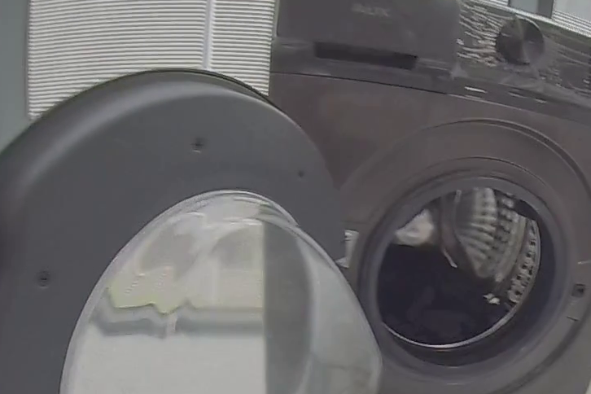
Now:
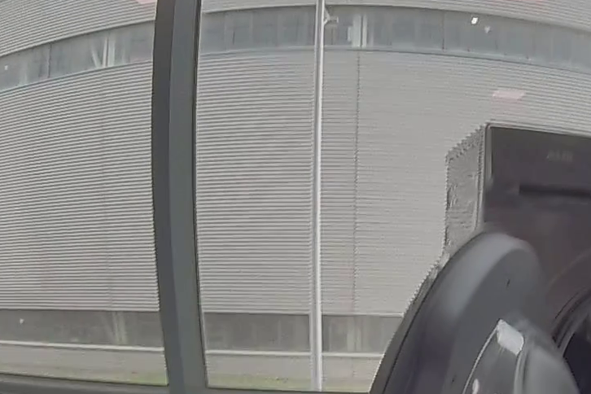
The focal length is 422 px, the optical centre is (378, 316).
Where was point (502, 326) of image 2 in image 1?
[195, 207]
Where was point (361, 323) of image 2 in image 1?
hidden
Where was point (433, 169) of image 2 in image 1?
hidden
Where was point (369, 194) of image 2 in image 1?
hidden
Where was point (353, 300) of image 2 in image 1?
hidden
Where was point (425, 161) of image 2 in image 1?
hidden
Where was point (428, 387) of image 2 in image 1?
out of view
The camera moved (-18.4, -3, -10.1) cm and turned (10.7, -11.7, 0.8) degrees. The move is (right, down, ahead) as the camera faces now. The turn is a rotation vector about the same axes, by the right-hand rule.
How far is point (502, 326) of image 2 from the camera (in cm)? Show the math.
Match in image 1: (195, 207)
Lens distortion: too large to triangulate
Depth ~ 39.1 cm
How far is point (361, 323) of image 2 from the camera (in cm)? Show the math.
Match in image 1: hidden, so can't triangulate
Depth ~ 143.4 cm
